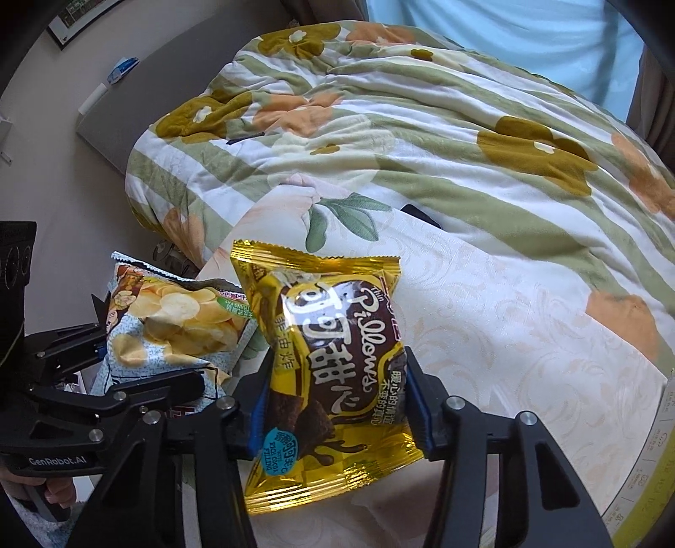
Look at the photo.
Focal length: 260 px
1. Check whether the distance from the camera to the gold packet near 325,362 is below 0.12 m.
Yes.
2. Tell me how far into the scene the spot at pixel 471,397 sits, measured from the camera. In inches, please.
4.8 in.
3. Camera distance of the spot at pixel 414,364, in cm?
9.5 cm.
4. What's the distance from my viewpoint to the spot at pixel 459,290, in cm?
14.8 cm.
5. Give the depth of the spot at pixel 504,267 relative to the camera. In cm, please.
15.1 cm.
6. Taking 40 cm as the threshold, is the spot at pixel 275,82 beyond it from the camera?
Yes.
